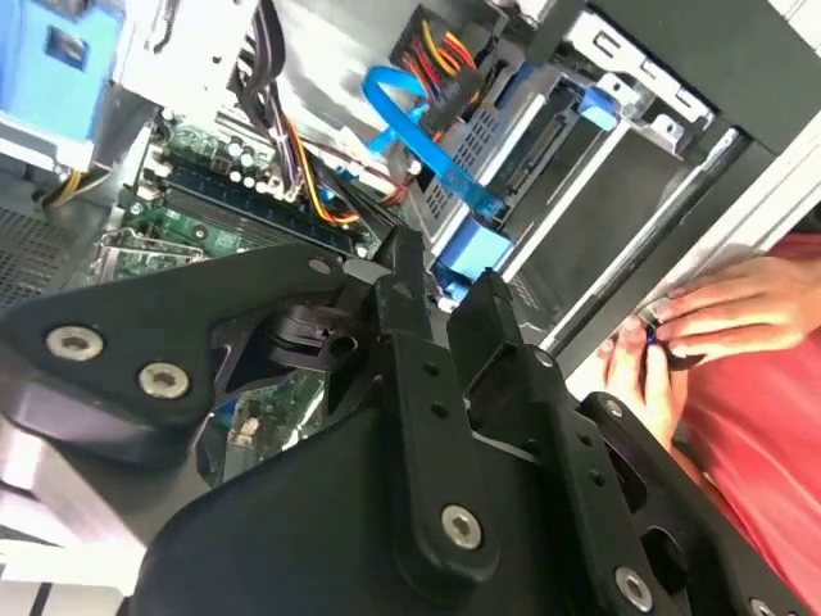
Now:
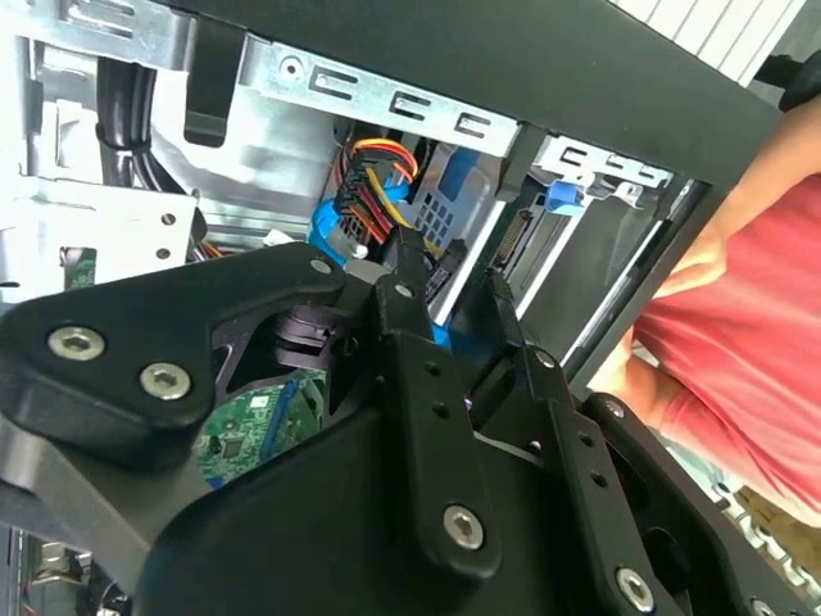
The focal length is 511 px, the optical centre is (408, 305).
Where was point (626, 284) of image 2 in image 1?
[653, 234]
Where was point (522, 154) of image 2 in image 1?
[553, 19]
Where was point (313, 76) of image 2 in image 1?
out of view
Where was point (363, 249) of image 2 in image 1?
[418, 165]
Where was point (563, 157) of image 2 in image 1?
[596, 41]
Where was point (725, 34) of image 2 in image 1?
out of view
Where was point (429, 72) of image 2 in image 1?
out of view
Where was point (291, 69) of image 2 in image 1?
out of view
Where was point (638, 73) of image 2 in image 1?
out of view
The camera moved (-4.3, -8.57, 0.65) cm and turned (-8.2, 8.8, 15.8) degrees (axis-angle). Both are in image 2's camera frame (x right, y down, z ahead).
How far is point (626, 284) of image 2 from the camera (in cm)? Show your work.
Match in image 1: (653, 234)
Lens distortion: small
Corrected for the turn = (653, 234) rotated by (8.2, -8.8, -15.8) degrees = (533, 111)
Shift in y = 111 - 284 = -173 px
Pixels from centre = 111 - 305 = -194 px
Depth = (focal length · move down - pixels from centre · move ahead) / shift = (511 · (-8.57) - (-194) · 0.65) / (-173) = (-4379.27 - (-126.1)) / (-173) = -4253.17 / (-173) = 24.6 cm
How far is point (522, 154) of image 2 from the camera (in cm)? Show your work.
Match in image 1: (553, 19)
Lens distortion: small
Corrected for the turn = (553, 19) rotated by (8.2, -8.8, -15.8) degrees = (383, -99)
Shift in y = -99 - 154 = -253 px
Pixels from centre = -99 - 305 = -404 px
Depth = (focal length · move down - pixels from centre · move ahead) / shift = (511 · (-8.57) - (-404) · 0.65) / (-253) = (-4379.27 - (-262.6)) / (-253) = -4116.67 / (-253) = 16.3 cm
